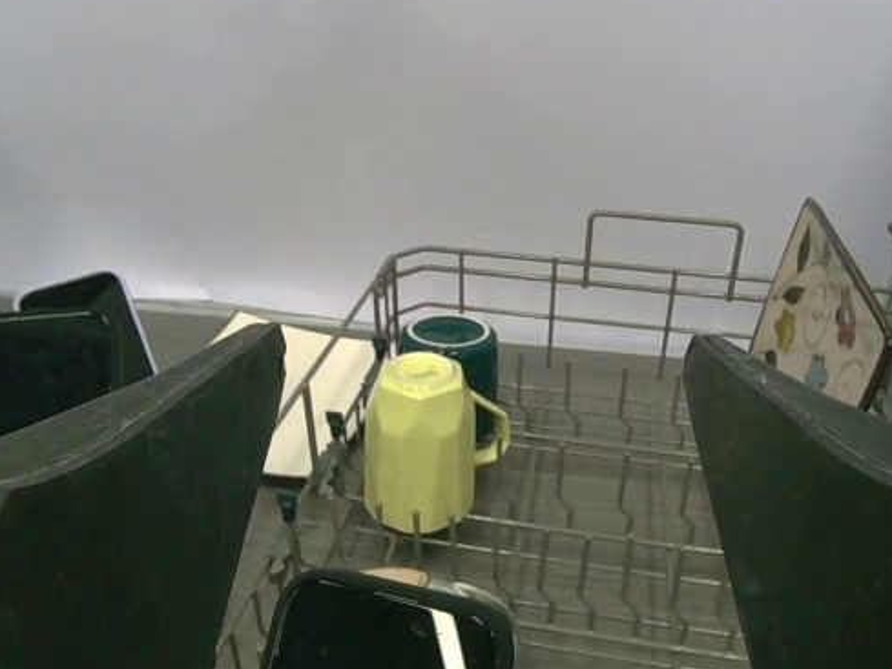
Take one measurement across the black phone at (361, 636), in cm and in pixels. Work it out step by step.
Physical size ≈ 7.5 cm
Endpoints: (270, 636), (513, 636)
Size in pixels = 513 − 270 = 243 px
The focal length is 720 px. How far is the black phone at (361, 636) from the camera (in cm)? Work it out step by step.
Distance = focal length × physical size / size in pixels = 720 × 7.5 / 243 = 22.2 cm
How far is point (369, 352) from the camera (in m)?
0.754
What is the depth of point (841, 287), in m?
0.457
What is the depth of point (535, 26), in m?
0.682
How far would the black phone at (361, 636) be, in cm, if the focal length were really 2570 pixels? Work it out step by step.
Distance = focal length × physical size / size in pixels = 2570 × 7.5 / 243 = 79.3 cm
